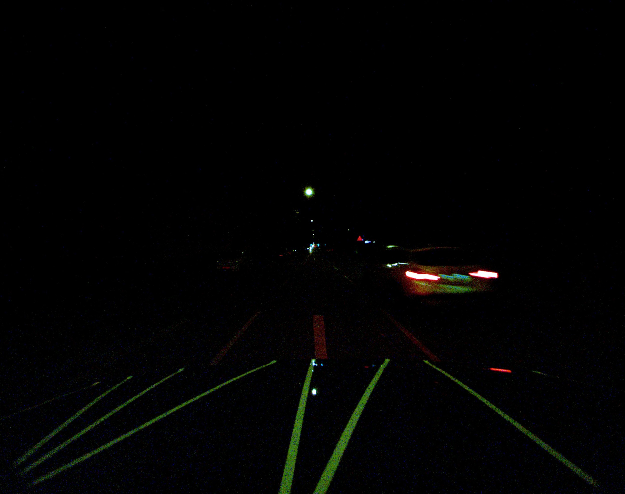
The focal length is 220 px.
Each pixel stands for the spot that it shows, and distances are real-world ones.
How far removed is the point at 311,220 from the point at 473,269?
51.7 m

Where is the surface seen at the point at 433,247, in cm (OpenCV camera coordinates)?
(674, -9, 1238)

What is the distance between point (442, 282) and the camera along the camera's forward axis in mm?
3371

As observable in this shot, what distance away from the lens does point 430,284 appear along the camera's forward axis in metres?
3.56

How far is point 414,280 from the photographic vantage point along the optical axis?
13.3 feet

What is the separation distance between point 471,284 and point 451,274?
267 millimetres

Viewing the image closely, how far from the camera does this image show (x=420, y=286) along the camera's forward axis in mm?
3808

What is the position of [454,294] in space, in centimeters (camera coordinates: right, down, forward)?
(206, 66, 321)

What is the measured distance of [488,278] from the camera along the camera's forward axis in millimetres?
3283

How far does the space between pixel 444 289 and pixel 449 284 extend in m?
0.14

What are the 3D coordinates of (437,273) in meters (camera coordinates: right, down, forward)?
(2.00, 0.39, 3.54)

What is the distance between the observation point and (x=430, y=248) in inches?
497

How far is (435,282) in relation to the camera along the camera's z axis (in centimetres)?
346

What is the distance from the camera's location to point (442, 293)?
3.35 metres

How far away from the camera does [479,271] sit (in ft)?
11.9
